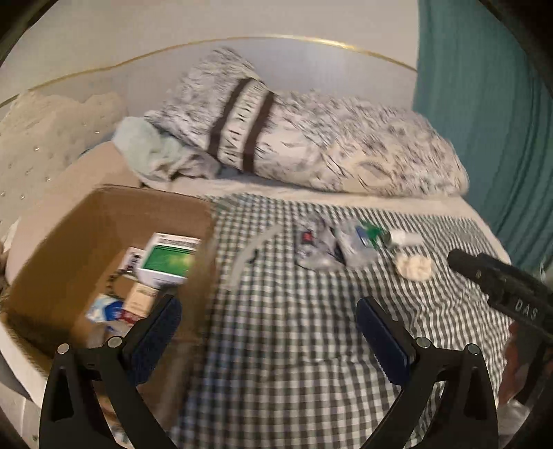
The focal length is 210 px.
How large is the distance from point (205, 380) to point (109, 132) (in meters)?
1.508

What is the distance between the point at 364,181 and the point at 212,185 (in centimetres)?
44.1

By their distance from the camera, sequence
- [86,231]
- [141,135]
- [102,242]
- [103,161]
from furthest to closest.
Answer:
[141,135] > [103,161] > [102,242] > [86,231]

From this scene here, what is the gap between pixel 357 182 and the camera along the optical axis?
1.778ft

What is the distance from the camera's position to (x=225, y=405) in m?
0.191

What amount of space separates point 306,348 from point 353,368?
0.243ft

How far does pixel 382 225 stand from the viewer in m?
0.486

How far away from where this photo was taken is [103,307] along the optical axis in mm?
237

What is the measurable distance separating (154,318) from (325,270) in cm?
32.3

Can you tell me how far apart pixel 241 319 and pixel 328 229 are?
0.234 m

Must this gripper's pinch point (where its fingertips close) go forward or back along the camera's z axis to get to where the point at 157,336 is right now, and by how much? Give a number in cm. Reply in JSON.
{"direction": "back", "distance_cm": 5.5}

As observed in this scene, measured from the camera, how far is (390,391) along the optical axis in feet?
0.629

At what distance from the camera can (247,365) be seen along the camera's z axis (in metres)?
0.241

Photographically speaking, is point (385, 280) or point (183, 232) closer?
point (183, 232)

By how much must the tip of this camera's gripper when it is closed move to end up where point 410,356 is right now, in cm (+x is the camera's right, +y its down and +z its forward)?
(5.2, 0.9, -7.5)

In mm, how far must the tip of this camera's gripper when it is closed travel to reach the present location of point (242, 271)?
238

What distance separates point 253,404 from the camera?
0.194 metres

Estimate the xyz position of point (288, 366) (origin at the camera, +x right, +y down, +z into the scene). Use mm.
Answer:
(26, 169, 239)

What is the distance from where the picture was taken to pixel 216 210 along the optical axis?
1.563ft

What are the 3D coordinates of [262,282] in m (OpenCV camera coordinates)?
(-0.010, 0.075, 0.347)

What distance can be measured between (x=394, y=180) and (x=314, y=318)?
19.29 inches

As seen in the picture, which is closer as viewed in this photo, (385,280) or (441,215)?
(385,280)

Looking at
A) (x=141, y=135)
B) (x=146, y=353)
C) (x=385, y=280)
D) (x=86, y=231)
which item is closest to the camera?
(x=146, y=353)

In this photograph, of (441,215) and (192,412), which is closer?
(192,412)

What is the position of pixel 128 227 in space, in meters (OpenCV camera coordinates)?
(-0.251, -0.016, 0.321)

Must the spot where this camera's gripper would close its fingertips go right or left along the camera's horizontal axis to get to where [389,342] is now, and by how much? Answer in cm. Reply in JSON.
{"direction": "right", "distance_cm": 4.9}

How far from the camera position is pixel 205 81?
23.22 inches
